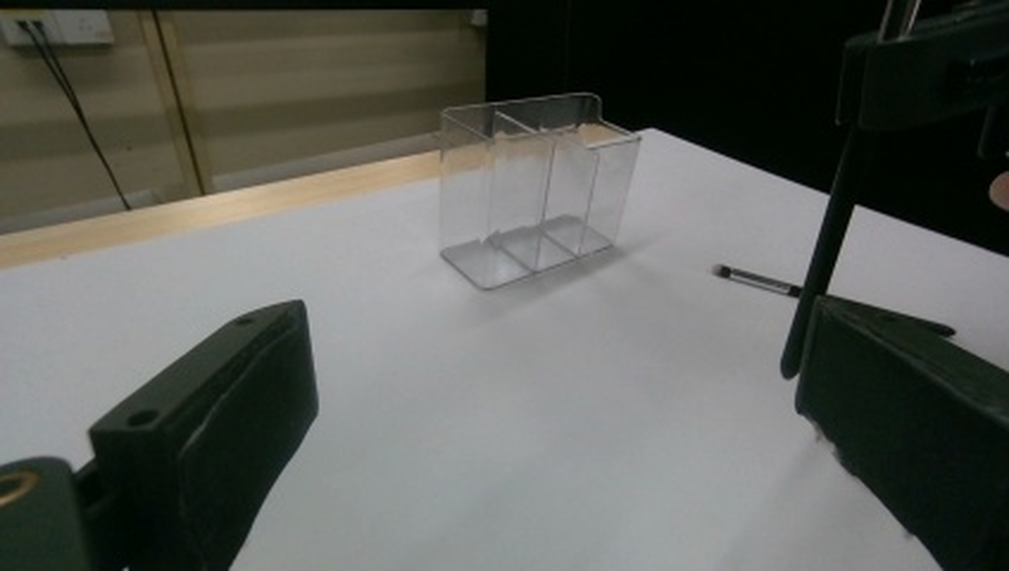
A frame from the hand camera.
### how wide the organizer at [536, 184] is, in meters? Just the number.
0.130

